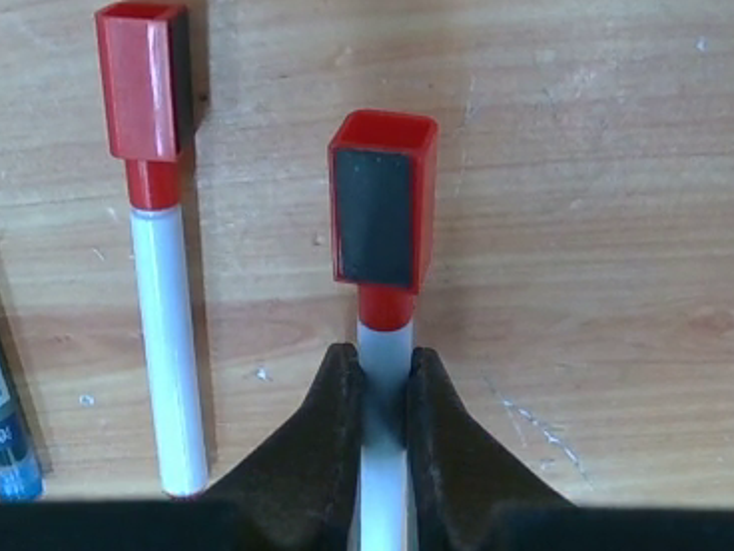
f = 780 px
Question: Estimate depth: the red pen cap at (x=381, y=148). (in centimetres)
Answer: The red pen cap at (x=381, y=148) sits about 10.1 centimetres away.

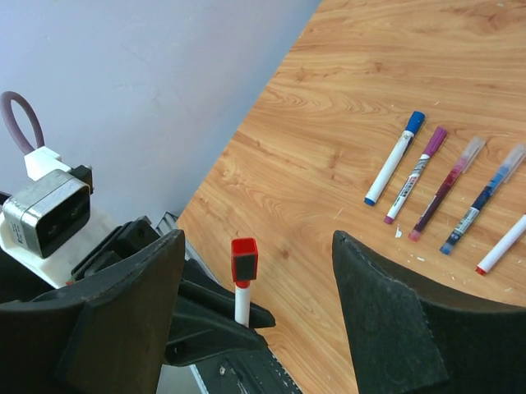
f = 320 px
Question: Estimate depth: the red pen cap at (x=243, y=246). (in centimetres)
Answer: The red pen cap at (x=243, y=246) sits about 16.6 centimetres away.

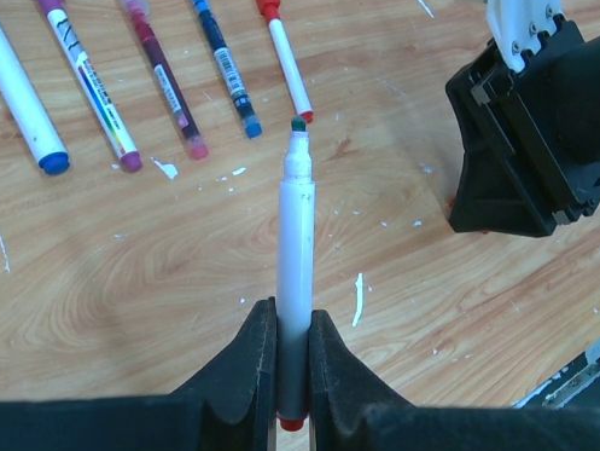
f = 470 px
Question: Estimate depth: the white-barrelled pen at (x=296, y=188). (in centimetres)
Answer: The white-barrelled pen at (x=296, y=188) sits about 11.3 centimetres away.

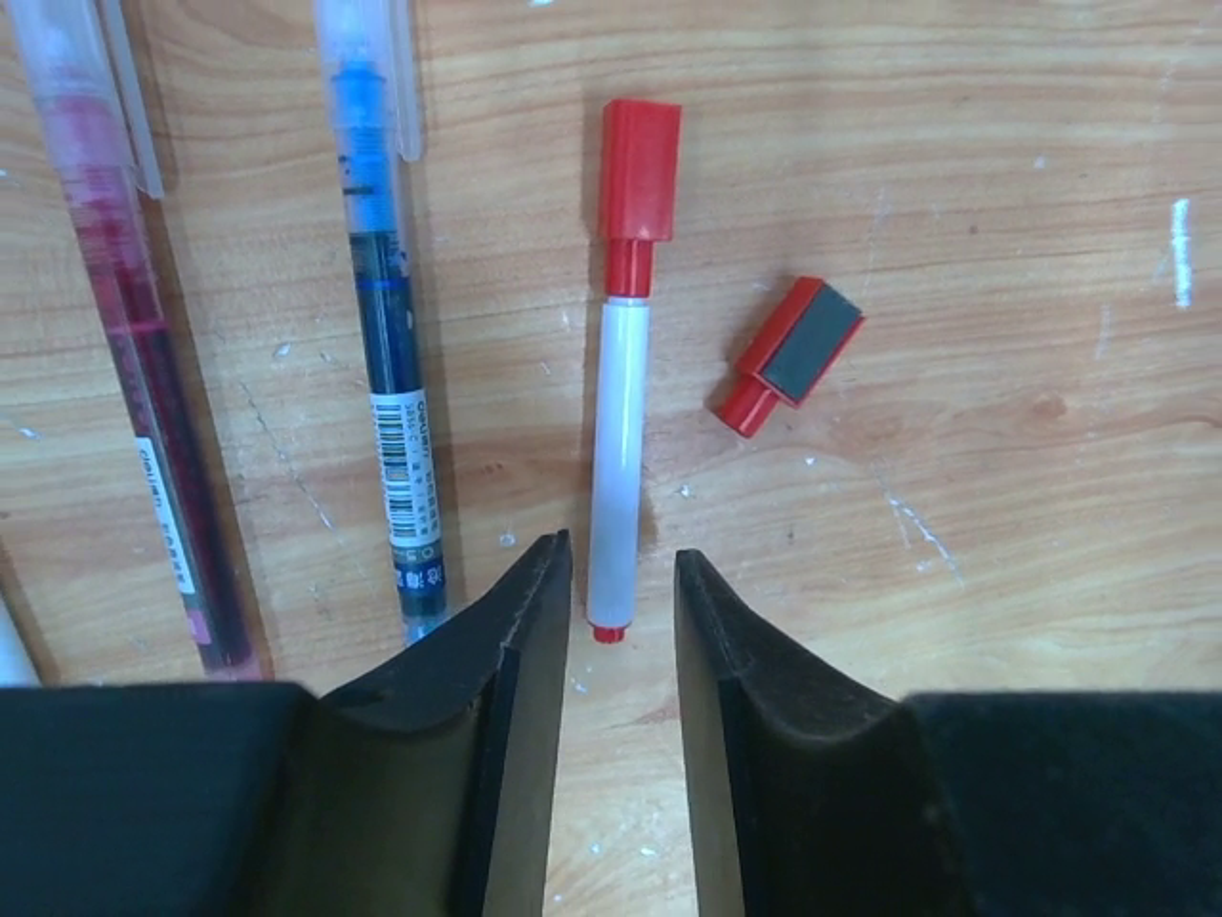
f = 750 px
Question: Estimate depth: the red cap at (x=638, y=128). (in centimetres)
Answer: The red cap at (x=638, y=128) sits about 12.8 centimetres away.

